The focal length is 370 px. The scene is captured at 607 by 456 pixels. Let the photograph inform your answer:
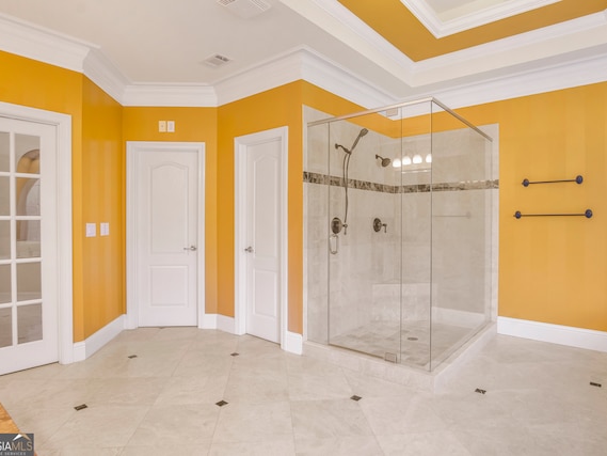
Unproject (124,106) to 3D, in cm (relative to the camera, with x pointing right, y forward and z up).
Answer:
(-196, 411, 133)

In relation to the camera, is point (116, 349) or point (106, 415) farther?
point (116, 349)

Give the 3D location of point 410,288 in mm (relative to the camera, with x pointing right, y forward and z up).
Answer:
(879, 3065, -501)

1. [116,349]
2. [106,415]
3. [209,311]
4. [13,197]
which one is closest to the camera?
[106,415]

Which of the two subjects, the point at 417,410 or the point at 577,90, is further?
the point at 577,90

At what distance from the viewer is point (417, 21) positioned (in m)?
3.26

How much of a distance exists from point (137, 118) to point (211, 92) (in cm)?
86

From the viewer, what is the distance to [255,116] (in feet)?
12.4

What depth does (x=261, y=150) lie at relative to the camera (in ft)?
12.5

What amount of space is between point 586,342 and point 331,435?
9.37 ft

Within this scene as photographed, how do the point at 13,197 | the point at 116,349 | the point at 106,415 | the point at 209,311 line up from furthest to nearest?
the point at 209,311 → the point at 116,349 → the point at 13,197 → the point at 106,415

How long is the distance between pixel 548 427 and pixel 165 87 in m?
4.41

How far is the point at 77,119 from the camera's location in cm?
322

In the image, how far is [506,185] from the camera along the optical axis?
3.95 m

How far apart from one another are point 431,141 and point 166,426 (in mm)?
2673

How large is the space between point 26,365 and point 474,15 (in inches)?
188

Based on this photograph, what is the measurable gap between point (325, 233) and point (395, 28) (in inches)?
77.2

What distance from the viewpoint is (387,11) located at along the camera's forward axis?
3.08 metres

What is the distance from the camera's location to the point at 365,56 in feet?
11.2

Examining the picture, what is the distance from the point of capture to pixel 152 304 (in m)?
4.23

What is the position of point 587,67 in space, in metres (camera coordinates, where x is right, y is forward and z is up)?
(2.65, 3.45, 1.49)

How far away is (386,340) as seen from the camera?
10.7 feet

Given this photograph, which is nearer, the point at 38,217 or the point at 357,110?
the point at 38,217
